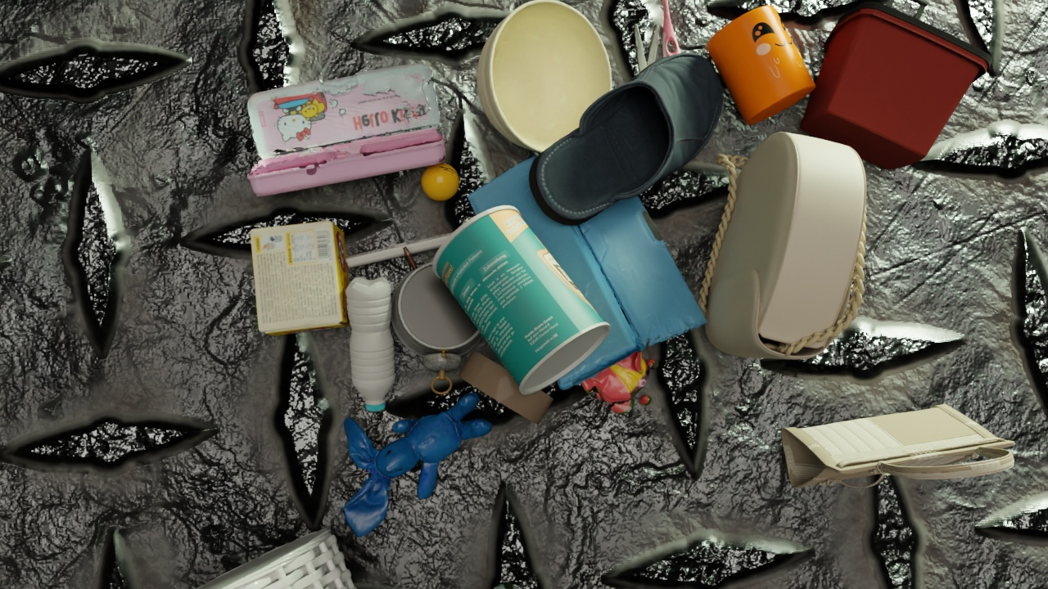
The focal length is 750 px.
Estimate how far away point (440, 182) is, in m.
0.772
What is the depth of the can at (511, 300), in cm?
69.2
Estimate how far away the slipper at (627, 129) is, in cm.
75.2
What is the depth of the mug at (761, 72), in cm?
80.8
